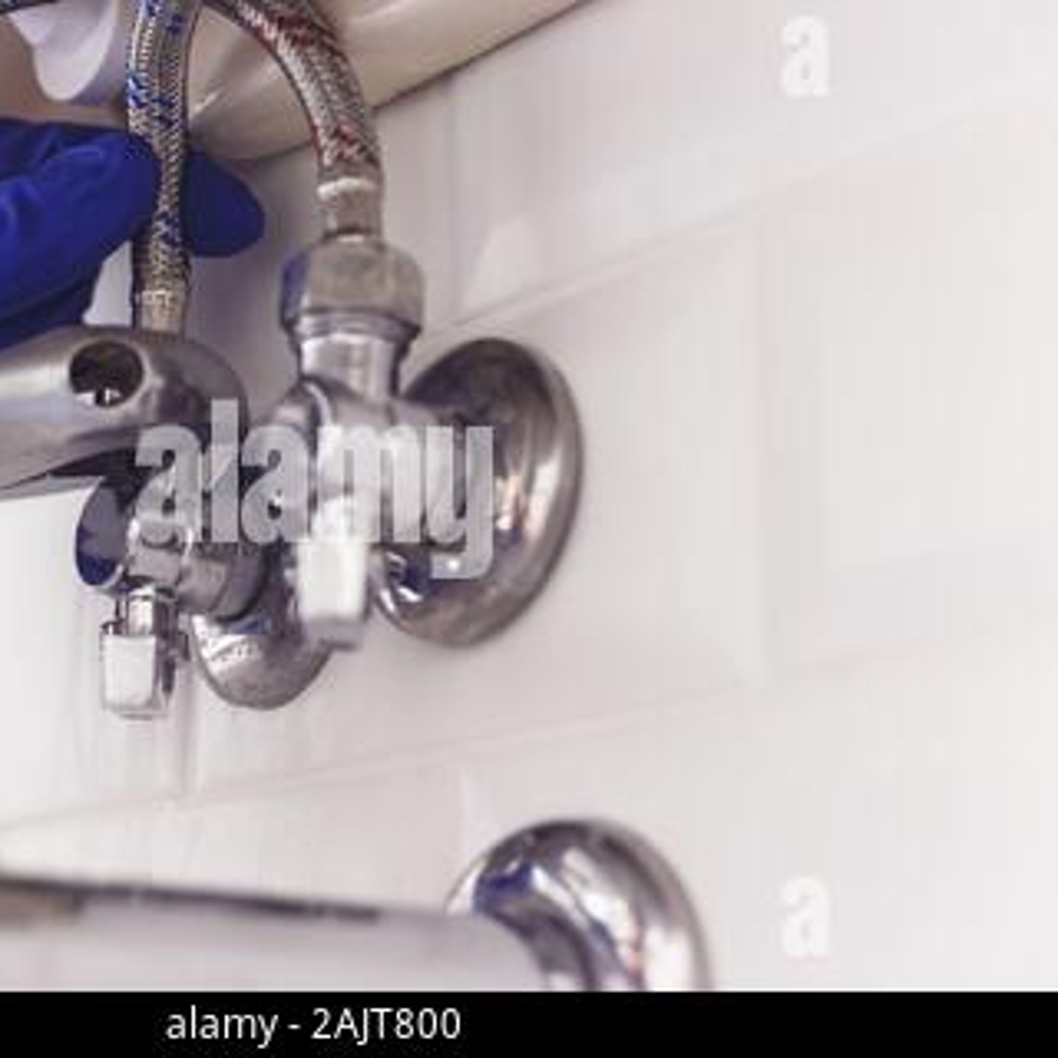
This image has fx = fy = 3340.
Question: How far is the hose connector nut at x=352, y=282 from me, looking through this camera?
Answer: 22 in

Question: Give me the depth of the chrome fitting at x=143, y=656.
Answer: 24 in

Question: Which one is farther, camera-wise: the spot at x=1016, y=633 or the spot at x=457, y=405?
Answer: the spot at x=457, y=405

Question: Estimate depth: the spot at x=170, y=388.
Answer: 24 in

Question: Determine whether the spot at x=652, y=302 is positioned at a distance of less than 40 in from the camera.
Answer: yes

